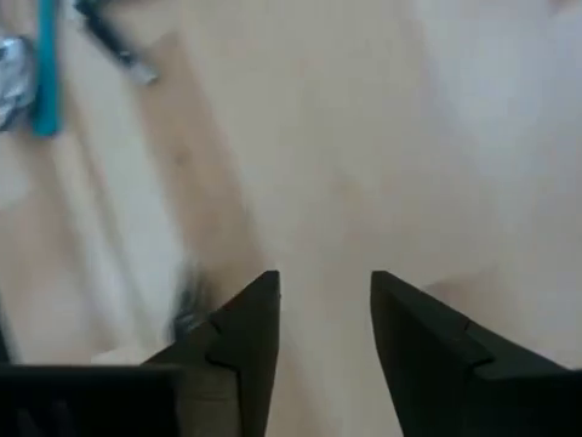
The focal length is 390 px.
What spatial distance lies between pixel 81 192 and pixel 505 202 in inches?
8.23

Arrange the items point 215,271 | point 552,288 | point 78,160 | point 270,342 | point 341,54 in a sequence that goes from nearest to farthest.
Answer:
point 270,342, point 552,288, point 341,54, point 215,271, point 78,160

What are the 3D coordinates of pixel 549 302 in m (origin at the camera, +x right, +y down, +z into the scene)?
(0.096, 0.031, 0.144)

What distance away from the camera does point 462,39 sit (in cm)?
14.8

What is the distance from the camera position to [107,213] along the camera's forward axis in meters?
0.212

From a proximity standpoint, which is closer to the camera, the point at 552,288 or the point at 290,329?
the point at 552,288

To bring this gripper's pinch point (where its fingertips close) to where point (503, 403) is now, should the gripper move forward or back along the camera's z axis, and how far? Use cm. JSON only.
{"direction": "back", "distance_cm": 5.8}

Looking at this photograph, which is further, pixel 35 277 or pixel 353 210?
pixel 35 277

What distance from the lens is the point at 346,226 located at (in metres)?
0.168

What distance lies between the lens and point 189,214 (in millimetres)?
195

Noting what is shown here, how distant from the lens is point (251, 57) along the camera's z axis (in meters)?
0.178

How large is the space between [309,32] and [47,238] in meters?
0.186

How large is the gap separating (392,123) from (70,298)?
7.88 inches

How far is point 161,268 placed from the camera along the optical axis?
0.203 metres

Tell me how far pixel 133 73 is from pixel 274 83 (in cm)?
7.7

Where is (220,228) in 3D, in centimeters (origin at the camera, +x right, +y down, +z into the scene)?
(-3.4, 0.5, 18.9)

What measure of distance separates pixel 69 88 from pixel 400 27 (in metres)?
0.176

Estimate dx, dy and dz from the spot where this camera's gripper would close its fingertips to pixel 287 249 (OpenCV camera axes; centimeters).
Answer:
(-1.2, -0.5, 6.9)

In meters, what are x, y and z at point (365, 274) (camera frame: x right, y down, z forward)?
(0.032, 0.024, 0.167)

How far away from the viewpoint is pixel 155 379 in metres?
0.035

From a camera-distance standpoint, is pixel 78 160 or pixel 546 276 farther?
pixel 78 160

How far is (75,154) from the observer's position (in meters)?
0.217

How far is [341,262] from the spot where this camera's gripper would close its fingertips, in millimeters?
62

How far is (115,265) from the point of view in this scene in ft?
0.699

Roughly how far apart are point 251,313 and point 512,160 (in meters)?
0.120

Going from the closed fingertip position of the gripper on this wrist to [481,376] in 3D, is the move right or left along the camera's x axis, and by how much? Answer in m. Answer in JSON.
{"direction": "right", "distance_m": 0.017}

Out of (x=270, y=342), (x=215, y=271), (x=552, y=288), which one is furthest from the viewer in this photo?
(x=215, y=271)
